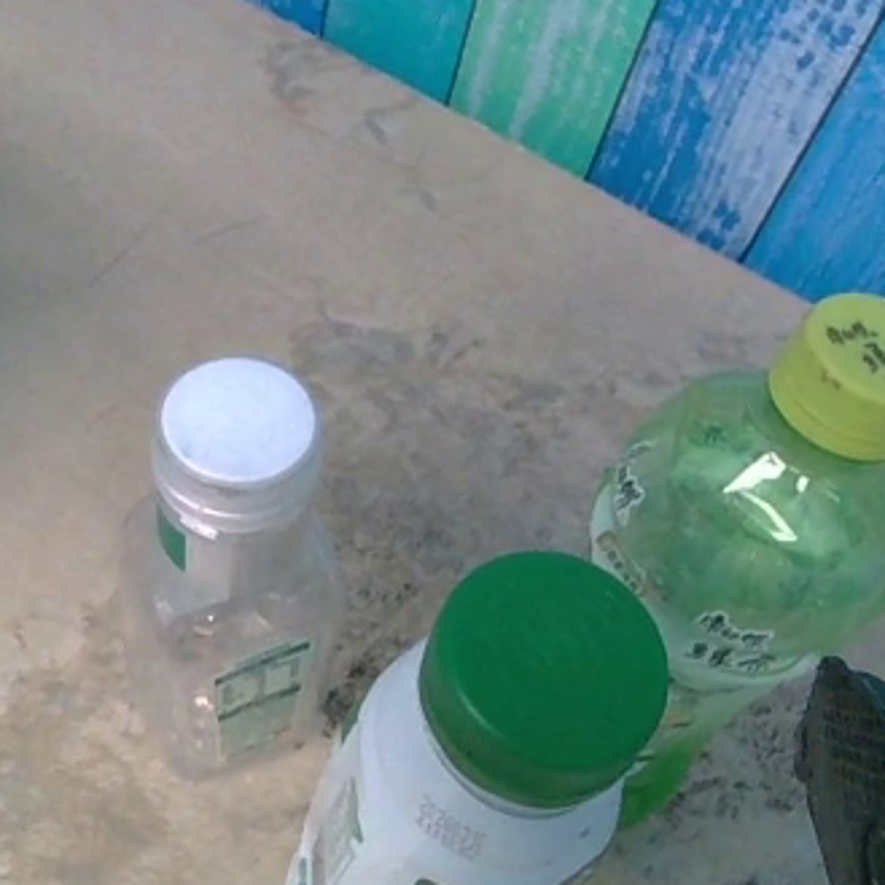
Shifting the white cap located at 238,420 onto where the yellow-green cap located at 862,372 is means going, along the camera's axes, 0.121 meters right, 0.011 meters up and 0.049 meters back.
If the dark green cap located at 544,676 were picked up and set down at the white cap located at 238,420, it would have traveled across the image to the left.
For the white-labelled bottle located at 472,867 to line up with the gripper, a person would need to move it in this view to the left.
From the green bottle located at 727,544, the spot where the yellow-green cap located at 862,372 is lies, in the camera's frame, 0.015 meters right, 0.037 meters up and 0.026 meters back.
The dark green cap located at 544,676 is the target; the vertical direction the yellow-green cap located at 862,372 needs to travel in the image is down.
